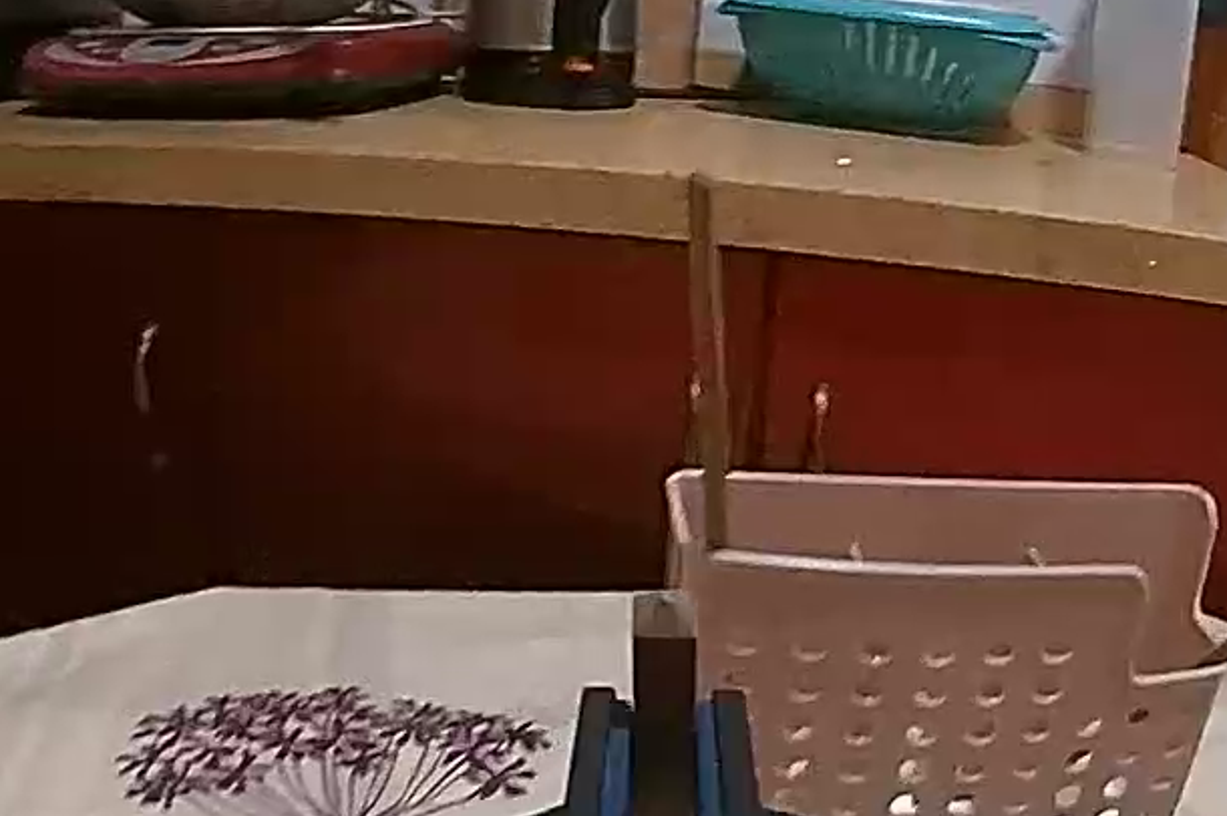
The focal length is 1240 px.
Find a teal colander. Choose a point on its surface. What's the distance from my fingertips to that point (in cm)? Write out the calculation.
Where the fingertips would meet: pixel (661, 748), depth ≈ 13.1 cm
Teal colander: pixel (928, 67), depth ≈ 94.5 cm
Ahead = object depth - fingertip depth = 94.5 - 13.1 = 81.4 cm
Right of the fingertips ≈ 21.1 cm
Down from the fingertips ≈ -32.1 cm
Straight-line distance = √(ahead² + right² + down²) = √(81.4² + 21.1² + (-32.1)²) = 90.0 cm
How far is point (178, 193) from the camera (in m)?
0.724
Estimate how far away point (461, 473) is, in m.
0.777
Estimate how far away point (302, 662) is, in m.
0.551
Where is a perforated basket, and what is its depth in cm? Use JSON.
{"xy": [972, 674], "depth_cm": 34.9}
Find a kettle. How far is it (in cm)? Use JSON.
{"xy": [548, 39], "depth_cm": 95.4}
